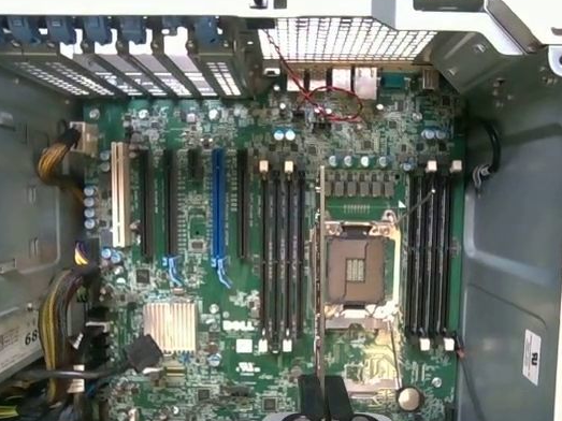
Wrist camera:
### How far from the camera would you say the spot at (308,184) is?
Looks like 36.0 centimeters.

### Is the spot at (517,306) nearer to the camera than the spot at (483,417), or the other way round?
That's the spot at (517,306).

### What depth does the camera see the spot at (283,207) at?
The spot at (283,207) sits about 36.0 centimeters away.

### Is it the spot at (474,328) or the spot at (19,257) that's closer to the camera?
The spot at (19,257).

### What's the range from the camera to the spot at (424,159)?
Its depth is about 35.3 centimeters.

